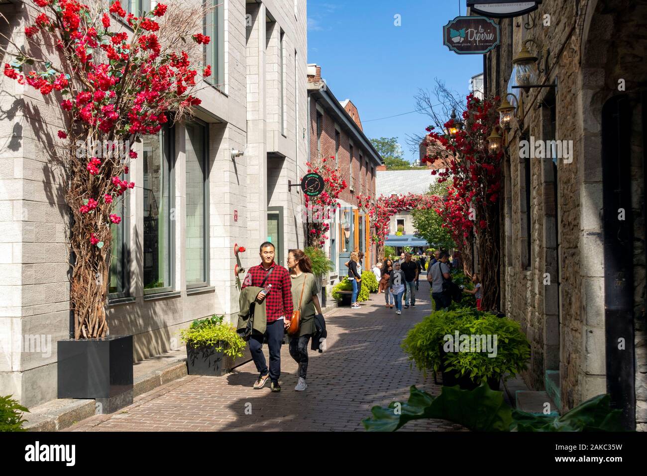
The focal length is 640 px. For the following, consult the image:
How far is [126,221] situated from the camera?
9.20 meters

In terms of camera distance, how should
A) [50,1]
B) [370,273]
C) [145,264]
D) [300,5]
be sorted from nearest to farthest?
1. [50,1]
2. [145,264]
3. [300,5]
4. [370,273]

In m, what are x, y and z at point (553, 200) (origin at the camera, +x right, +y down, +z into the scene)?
(2.62, -0.42, 7.27)

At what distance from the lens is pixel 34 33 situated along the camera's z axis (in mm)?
6504

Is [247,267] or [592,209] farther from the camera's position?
[247,267]

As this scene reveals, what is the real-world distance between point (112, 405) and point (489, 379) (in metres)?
4.07

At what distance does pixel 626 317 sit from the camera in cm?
490

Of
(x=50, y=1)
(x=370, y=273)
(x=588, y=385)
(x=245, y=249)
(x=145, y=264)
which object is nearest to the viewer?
(x=588, y=385)

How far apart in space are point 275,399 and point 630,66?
5.08m

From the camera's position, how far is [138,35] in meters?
7.20

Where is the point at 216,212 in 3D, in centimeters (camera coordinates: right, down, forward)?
(-205, -48, 1230)

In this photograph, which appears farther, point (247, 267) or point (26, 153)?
point (247, 267)

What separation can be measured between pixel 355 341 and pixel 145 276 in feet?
15.5

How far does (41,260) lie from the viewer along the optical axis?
6.74 metres

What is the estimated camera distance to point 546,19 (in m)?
6.99

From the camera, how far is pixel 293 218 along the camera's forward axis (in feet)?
55.4

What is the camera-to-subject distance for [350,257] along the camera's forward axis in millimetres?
21578

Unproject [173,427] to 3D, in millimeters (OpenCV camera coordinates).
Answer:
(-1444, 1829, 6180)

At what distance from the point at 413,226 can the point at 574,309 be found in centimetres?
5074

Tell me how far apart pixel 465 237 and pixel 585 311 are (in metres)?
13.2

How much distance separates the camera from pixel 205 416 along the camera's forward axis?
21.9ft

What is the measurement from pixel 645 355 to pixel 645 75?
214cm

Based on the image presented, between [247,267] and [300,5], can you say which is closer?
[247,267]
